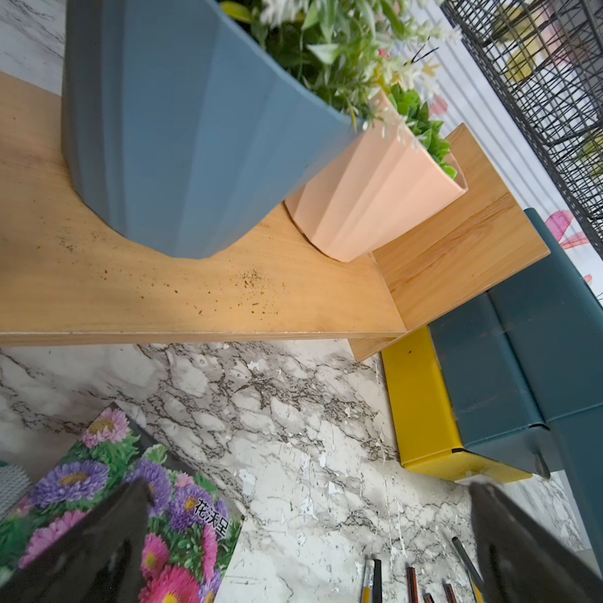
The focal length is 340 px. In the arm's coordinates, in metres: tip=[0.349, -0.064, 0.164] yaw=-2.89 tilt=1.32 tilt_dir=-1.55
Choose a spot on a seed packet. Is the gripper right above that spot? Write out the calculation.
Seed packet: at (73, 483)
Spot straight below the gripper: (118, 572)
Gap right in the image: about -0.039 m
Gap up in the image: about 0.028 m
Image right, in the arm's axes = (cos(yaw), sin(yaw)) = (cos(-2.89), sin(-2.89)) = (-0.969, -0.249)
Image up, in the arm's axes = (-sin(yaw), cos(yaw)) = (0.249, -0.969)
Move = gap right * image right + gap up * image up = -0.039 * (-0.969, -0.249) + 0.028 * (0.249, -0.969) = (0.045, -0.017) m
New position = tip + move = (0.349, -0.064) + (0.045, -0.017) = (0.394, -0.081) m
Length of the move = sqrt(0.045^2 + (-0.017)^2) = 0.048 m
Lined up (within 0.02 m)? 0.048 >= 0.02, so no
